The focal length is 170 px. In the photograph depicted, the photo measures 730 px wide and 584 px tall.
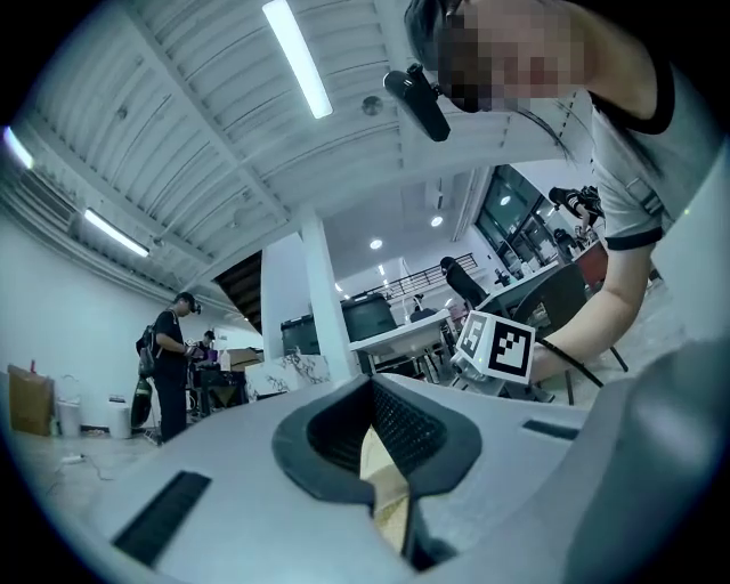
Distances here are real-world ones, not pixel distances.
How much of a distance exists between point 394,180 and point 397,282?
5.98 metres

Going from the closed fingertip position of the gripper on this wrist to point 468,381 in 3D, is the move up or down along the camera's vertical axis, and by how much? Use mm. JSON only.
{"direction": "down", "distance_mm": 71}

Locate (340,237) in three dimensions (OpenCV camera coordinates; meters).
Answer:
(-1.032, -2.051, 6.496)

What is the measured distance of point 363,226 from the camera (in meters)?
6.32

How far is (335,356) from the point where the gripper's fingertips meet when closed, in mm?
1389

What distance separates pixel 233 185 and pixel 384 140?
79.76 inches

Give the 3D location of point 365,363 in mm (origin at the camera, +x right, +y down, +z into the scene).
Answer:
(-13, 684, 1537)

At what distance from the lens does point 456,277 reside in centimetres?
175.2

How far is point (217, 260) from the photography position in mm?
2370

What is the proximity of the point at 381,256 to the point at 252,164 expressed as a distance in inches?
270.73

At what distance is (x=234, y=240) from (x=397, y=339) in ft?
9.68

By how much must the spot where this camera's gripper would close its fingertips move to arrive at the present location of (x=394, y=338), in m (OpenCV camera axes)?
(0.169, 0.260, 0.984)

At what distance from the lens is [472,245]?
291.00 inches

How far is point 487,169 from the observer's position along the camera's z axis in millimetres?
4275

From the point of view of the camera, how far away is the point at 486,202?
5.78 m

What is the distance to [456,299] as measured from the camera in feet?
26.49

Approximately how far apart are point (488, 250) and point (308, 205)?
24.228 feet

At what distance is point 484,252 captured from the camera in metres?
6.75

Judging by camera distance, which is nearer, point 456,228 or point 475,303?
point 475,303

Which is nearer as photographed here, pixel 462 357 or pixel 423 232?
pixel 462 357

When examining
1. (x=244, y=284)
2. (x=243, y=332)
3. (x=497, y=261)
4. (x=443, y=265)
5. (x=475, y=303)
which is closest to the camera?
(x=475, y=303)

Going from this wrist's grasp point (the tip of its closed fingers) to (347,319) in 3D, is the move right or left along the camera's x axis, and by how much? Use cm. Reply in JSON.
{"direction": "left", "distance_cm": 21.7}

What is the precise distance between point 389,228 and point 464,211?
335.1cm

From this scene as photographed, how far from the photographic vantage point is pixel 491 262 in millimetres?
6524

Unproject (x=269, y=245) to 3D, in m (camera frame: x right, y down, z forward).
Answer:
(-1.573, -0.723, 2.526)

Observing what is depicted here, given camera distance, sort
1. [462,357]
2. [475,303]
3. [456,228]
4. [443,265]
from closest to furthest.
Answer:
[462,357] < [475,303] < [443,265] < [456,228]

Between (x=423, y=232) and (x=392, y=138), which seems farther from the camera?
(x=423, y=232)
